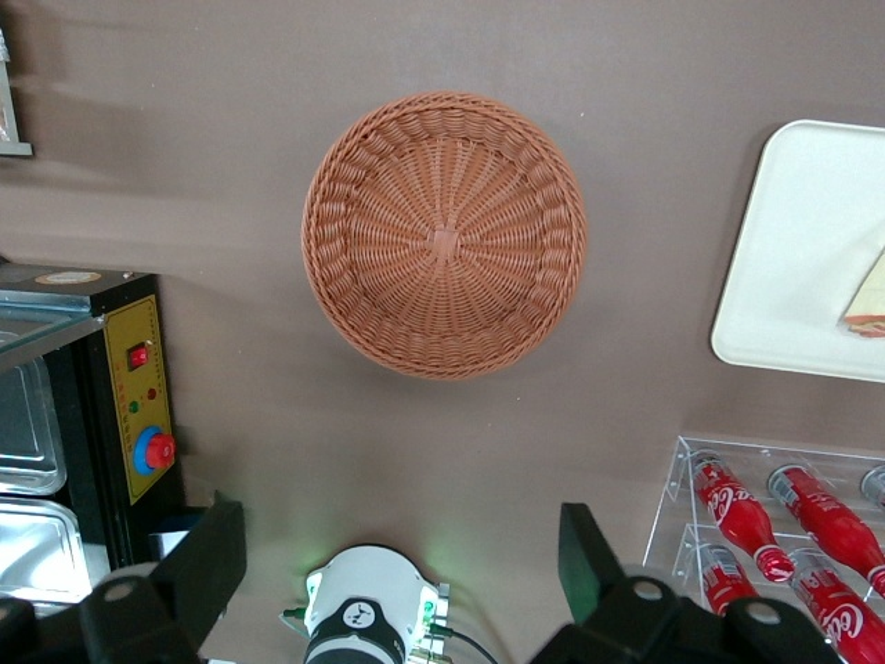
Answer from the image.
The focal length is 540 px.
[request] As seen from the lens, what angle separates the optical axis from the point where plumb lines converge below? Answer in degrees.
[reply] 18
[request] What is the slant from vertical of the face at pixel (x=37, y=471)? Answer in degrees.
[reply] 73
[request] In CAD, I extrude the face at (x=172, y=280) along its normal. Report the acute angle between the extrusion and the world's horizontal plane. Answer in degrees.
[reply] 90
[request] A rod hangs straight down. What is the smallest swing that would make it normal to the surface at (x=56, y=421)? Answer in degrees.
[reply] 24
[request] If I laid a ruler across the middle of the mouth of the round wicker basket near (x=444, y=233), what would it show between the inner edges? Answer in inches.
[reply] 10.9
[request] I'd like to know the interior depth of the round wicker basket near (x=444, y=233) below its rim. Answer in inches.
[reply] 1.7
